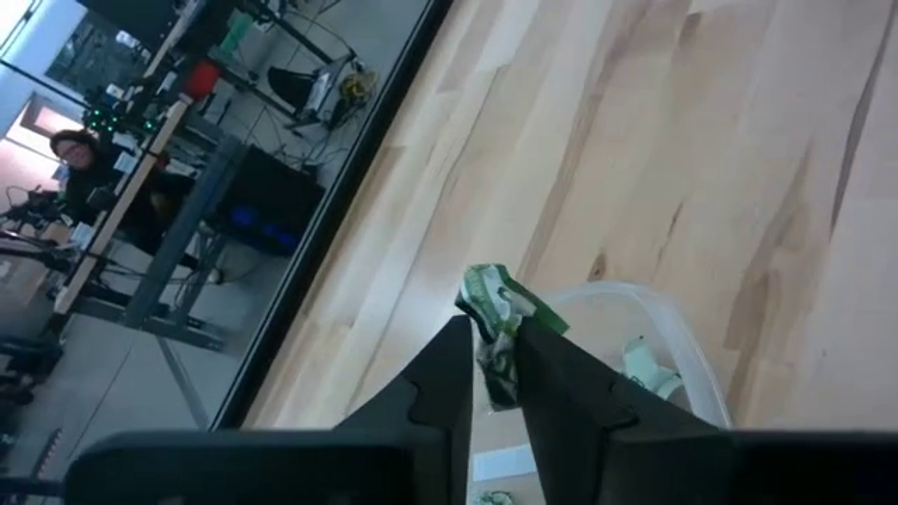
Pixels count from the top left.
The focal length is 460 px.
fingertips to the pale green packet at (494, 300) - 0.9 cm
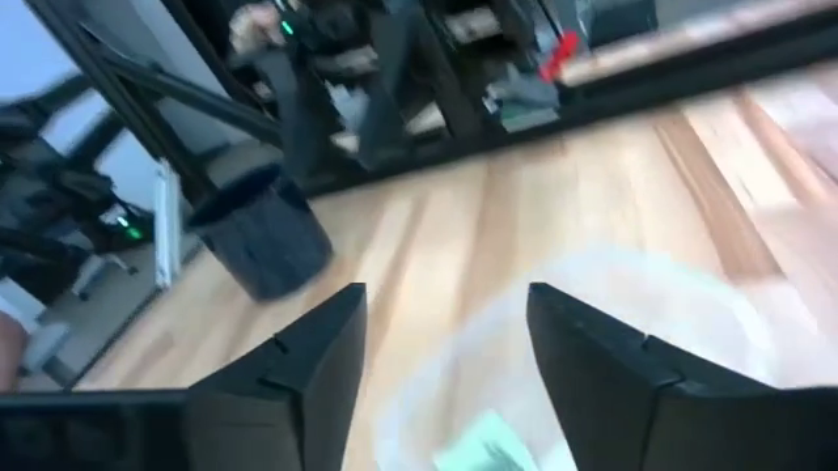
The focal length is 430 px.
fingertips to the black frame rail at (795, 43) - 39.0 cm
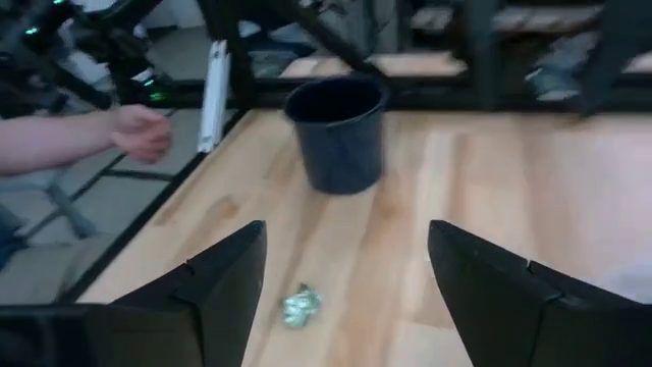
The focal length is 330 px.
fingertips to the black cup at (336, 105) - 25.9 cm
